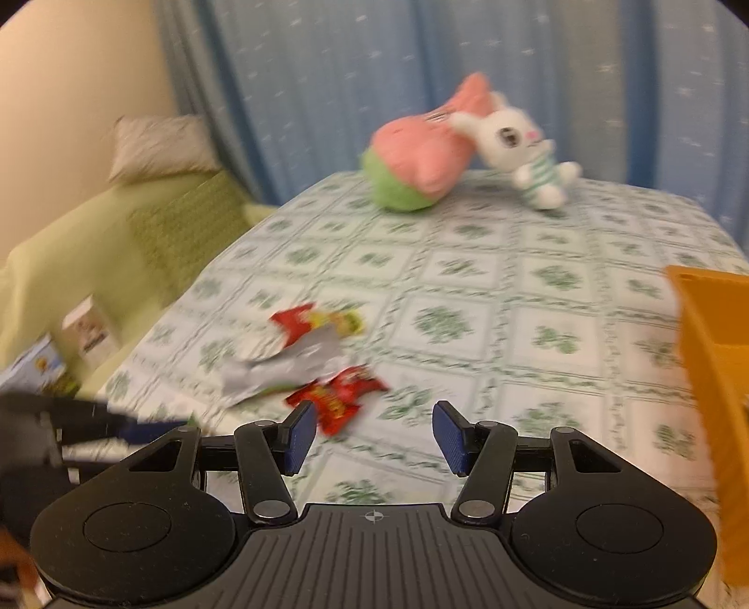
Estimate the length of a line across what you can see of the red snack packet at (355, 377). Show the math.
True size ≈ 2.1 cm
Opposite edges: (351, 367), (362, 395)
Size in pixels = sqrt((362 - 351)^2 + (395 - 367)^2) = 30 px
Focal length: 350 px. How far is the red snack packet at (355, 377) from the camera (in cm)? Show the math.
Distance from the camera = focal length * true size / size in pixels = 350 * 2.1 / 30 = 24.5 cm
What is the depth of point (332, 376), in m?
0.255
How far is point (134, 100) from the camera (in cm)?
101.5
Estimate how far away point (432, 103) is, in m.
0.737
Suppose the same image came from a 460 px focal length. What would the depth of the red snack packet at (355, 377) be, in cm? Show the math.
Distance from the camera = focal length * true size / size in pixels = 460 * 2.1 / 30 = 32.2 cm
